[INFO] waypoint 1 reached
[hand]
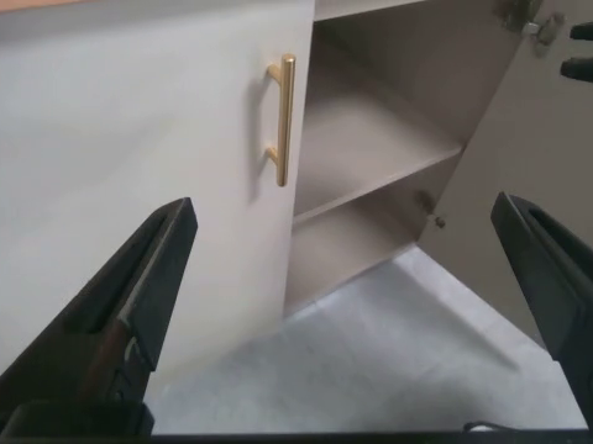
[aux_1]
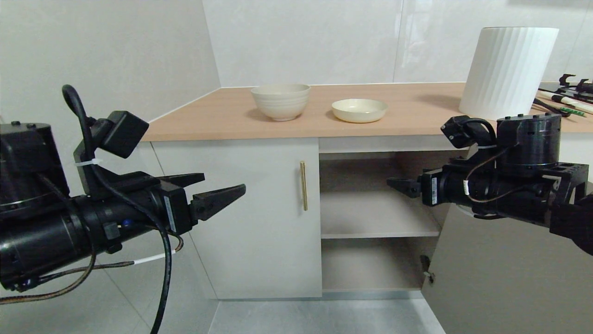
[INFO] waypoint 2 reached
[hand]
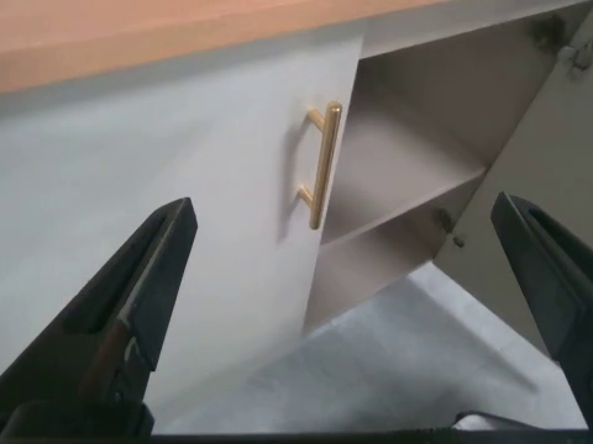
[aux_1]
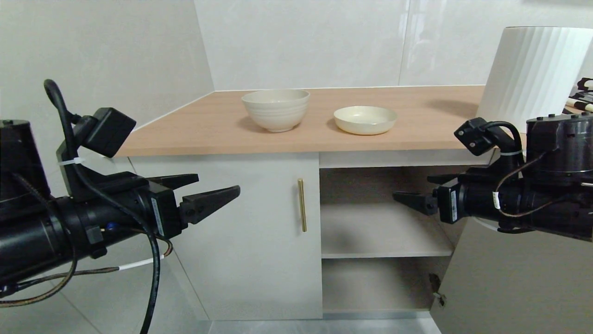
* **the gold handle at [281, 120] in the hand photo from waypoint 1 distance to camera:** 36.4 centimeters
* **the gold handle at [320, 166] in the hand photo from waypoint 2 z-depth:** 34.4 centimeters
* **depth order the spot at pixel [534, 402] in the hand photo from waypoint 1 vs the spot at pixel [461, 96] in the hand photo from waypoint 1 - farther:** The spot at pixel [534, 402] in the hand photo from waypoint 1
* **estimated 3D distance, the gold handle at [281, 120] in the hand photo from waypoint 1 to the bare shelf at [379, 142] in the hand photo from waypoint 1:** 40.3 centimeters
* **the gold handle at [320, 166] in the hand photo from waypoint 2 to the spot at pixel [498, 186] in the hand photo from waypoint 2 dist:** 51.7 centimeters
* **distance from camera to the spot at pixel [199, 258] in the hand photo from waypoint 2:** 38.3 centimeters
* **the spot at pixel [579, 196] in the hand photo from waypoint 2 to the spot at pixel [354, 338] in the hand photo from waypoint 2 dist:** 55.5 centimeters
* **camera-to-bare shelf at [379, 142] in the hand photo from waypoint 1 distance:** 72.7 centimeters
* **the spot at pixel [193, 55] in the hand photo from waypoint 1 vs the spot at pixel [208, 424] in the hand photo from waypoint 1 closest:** The spot at pixel [193, 55] in the hand photo from waypoint 1
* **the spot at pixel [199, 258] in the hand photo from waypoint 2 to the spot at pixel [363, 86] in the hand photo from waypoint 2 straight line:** 59.1 centimeters
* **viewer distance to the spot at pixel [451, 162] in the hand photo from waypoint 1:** 78.4 centimeters
